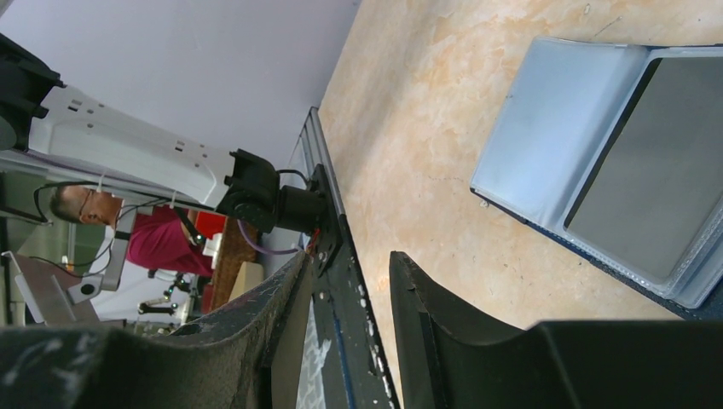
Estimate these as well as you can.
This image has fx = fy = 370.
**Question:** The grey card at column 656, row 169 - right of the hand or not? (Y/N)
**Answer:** Y

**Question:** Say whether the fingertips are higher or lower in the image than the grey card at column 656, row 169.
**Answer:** lower

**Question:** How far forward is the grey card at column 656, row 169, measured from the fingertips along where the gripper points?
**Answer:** 2.8 centimeters

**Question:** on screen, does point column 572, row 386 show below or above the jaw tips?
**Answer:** below

